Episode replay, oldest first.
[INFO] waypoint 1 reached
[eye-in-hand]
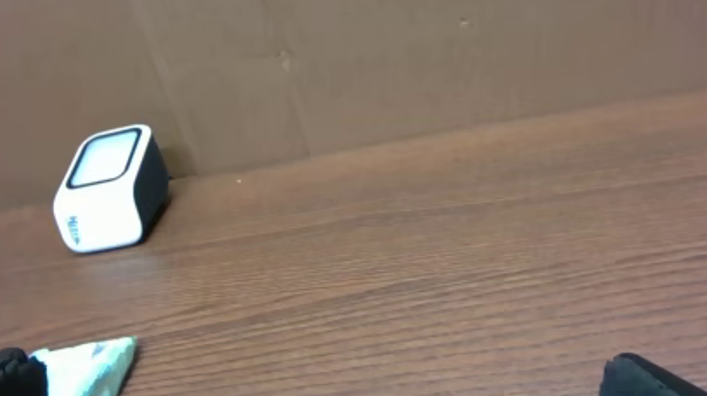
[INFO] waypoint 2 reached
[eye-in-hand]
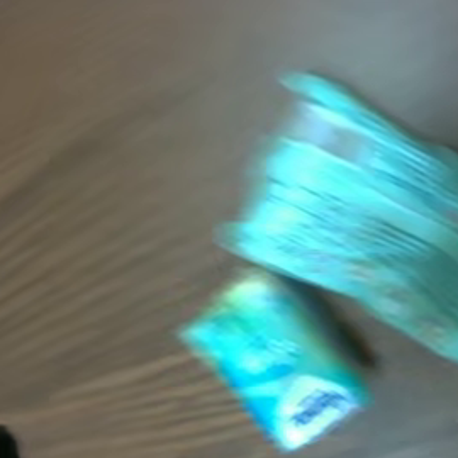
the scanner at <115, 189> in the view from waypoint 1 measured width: 12.7 centimeters.
